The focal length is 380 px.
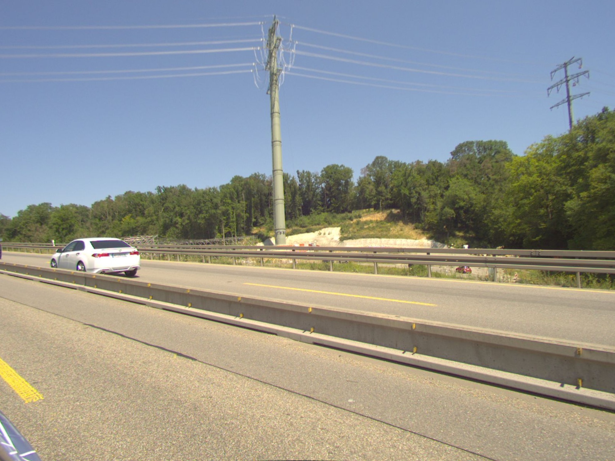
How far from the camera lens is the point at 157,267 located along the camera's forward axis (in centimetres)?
1262

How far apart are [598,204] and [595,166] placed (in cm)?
884

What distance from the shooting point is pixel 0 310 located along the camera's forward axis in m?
7.86

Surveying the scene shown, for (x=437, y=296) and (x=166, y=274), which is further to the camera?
(x=166, y=274)

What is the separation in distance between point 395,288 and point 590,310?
4.05m

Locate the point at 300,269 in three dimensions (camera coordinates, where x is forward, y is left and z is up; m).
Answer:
(15.37, 0.31, -1.54)

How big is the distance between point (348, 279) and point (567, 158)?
243 feet

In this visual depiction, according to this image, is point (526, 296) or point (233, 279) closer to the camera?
point (526, 296)

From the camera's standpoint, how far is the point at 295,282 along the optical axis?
38.2 ft

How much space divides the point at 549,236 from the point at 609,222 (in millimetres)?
34542

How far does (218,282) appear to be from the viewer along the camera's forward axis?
12.0 meters

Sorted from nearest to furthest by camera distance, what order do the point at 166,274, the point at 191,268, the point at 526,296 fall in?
the point at 526,296
the point at 166,274
the point at 191,268

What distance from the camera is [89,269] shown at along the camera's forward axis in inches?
483

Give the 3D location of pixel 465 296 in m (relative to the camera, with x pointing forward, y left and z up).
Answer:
(8.51, -3.46, -1.42)

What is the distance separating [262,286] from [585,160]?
7595 cm

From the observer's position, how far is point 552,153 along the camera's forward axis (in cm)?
7857

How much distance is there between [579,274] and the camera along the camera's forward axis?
32.7 ft

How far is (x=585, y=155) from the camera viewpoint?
2572 inches

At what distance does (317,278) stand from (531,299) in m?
6.07

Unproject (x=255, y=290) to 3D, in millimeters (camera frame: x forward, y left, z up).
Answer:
(10114, 1372, -1544)

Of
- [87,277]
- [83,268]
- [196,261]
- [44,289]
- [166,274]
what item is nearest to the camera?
[87,277]

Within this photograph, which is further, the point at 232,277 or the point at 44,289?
the point at 232,277

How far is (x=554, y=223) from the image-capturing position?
240 feet
